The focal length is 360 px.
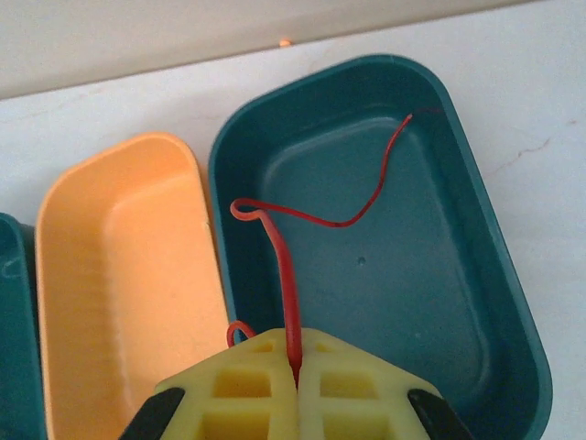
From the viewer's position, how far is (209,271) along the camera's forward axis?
1.018 ft

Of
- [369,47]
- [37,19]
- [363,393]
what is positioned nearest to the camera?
[363,393]

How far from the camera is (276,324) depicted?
0.27 meters

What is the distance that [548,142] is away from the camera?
0.806ft

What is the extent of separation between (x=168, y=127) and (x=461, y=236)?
286 millimetres

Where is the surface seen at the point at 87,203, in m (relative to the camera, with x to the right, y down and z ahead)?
(-0.189, -0.015, 0.332)

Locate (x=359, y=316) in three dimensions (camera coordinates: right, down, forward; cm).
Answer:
(5.0, 7.1, 26.3)

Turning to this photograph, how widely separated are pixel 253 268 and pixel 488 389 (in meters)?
0.17

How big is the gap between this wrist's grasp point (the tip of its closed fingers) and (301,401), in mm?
34

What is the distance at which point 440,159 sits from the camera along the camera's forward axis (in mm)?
243

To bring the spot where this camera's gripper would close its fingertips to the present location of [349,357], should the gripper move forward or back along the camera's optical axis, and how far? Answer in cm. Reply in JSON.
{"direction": "back", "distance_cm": 1.9}

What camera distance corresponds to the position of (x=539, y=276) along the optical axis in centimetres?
23.3

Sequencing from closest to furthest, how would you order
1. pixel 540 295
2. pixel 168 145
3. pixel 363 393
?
pixel 363 393 → pixel 540 295 → pixel 168 145

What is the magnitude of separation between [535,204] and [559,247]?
31 millimetres

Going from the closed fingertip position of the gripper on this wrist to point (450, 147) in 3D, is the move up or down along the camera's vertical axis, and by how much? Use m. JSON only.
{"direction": "up", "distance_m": 0.077}

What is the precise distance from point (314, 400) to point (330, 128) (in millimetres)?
254

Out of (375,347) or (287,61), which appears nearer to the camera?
(375,347)

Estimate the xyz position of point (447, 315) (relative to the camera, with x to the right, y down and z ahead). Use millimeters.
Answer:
(106, 65, 244)

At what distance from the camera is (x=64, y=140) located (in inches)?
16.09

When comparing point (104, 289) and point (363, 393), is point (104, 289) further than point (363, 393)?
Yes

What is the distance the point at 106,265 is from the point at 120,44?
8.71 inches

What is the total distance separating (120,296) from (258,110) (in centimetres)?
21.8

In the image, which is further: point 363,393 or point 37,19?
point 37,19

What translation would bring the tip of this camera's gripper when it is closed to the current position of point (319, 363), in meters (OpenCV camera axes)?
(0.004, -0.005, -0.021)

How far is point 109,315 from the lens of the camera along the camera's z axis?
1.085 ft

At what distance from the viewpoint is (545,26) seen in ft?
0.85

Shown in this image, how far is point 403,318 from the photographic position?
0.831 feet
